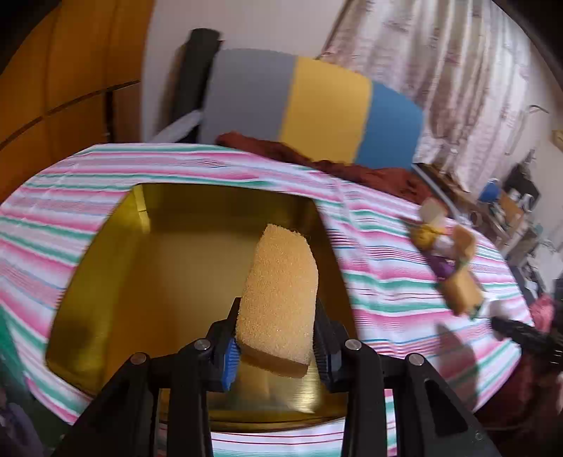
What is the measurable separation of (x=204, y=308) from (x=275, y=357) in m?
0.154

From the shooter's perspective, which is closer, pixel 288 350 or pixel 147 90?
pixel 288 350

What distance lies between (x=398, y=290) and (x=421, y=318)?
0.190 ft

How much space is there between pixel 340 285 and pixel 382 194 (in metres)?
0.415

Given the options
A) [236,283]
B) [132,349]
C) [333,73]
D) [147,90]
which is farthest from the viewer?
[147,90]

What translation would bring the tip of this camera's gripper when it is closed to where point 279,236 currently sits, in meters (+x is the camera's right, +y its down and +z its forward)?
(0.002, -0.040, -0.009)

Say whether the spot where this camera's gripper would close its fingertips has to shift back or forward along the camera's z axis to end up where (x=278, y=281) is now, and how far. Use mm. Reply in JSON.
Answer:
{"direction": "back", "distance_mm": 30}

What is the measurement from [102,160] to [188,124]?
416 mm

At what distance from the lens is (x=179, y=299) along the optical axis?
0.212 m

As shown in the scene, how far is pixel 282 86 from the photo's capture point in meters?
0.766

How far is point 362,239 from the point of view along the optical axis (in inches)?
14.00

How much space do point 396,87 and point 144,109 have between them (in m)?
1.535

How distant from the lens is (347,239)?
32.0 centimetres

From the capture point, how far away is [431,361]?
0.200 metres

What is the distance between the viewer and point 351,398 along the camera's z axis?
0.175 feet

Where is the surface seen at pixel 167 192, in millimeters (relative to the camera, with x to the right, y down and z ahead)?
(-159, -77, 279)

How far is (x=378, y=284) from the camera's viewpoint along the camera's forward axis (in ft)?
0.936

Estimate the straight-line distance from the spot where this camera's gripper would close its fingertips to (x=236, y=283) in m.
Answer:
0.120

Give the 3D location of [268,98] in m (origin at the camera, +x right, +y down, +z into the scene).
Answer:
(-0.036, -0.647, 0.797)

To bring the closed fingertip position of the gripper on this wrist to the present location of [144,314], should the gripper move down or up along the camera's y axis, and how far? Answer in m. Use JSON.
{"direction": "down", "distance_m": 0.038}

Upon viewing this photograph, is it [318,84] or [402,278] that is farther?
[318,84]

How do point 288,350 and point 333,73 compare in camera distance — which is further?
point 333,73

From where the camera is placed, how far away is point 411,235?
411 millimetres

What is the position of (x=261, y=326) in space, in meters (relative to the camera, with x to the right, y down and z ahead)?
(-0.006, 0.034, 0.085)

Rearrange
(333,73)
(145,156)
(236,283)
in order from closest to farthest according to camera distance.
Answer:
(236,283) → (145,156) → (333,73)

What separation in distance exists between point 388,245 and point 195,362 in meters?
0.373

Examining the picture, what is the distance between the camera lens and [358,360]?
68mm
